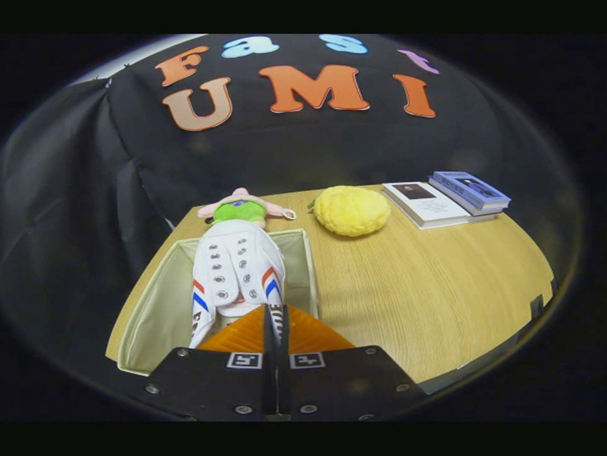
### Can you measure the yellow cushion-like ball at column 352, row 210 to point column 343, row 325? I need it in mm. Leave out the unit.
247

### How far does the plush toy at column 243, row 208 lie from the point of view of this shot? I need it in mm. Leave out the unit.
475

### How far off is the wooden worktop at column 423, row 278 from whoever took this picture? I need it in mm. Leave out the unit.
337

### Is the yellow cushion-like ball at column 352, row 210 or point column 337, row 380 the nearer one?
point column 337, row 380

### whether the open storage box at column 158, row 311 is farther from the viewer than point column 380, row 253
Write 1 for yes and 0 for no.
0

